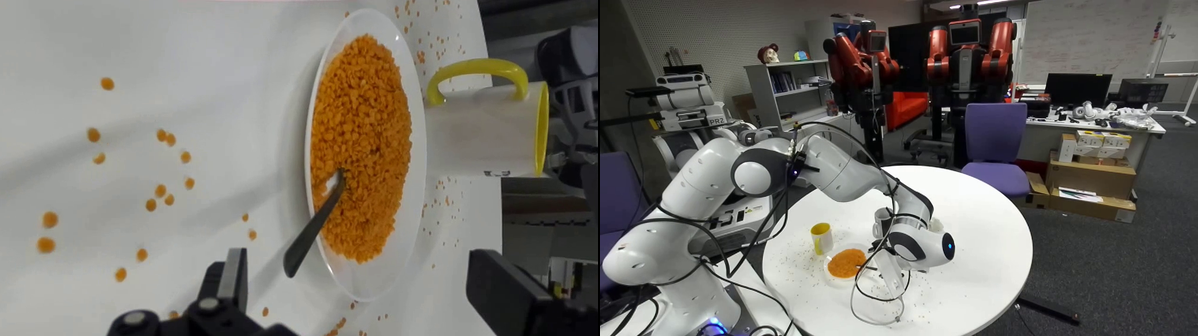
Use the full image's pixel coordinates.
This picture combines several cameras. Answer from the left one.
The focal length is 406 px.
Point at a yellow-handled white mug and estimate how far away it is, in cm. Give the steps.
Location: (481, 136)
Endpoints: (486, 58), (486, 175)
Apparent size = 175 - 58 = 117 px
Actual size ~ 9.9 cm
Distance = focal length * actual size / apparent size = 406 * 9.9 / 117 = 34.4 cm
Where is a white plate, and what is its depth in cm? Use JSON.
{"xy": [370, 283], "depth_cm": 28.2}
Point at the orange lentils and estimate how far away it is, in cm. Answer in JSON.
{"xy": [368, 124], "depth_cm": 24.8}
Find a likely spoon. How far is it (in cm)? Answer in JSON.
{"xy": [311, 234], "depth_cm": 19.4}
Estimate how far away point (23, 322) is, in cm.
11.7
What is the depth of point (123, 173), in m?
0.14
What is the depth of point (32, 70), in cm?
11.5
